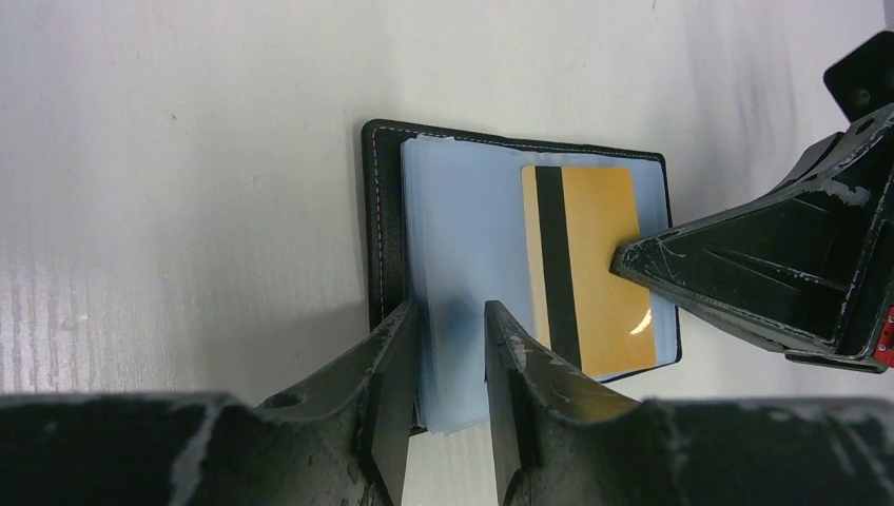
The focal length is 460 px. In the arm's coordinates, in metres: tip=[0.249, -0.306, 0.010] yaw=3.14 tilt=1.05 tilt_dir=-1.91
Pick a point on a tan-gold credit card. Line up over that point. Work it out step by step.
Tan-gold credit card: at (590, 306)
Going straight down, the gripper lands at: (448, 311)
Error right in the image: about 0.069 m
Error up in the image: about -0.001 m
Image right, in the arm's axes = (cos(yaw), sin(yaw)) = (cos(3.14), sin(3.14)) = (-1.000, 0.002)
Image up, in the arm's axes = (-sin(yaw), cos(yaw)) = (-0.002, -1.000)
Move = error right * image right + error up * image up = 0.069 * (-1.000, 0.002) + (-0.001) * (-0.002, -1.000) = (-0.069, 0.001) m
New position = tip + move = (0.249, -0.306) + (-0.069, 0.001) = (0.180, -0.305) m
Distance to move = sqrt((-0.069)^2 + 0.001^2) = 0.069 m
Lined up before moving (within 0.02 m)? 0.069 >= 0.02, so no
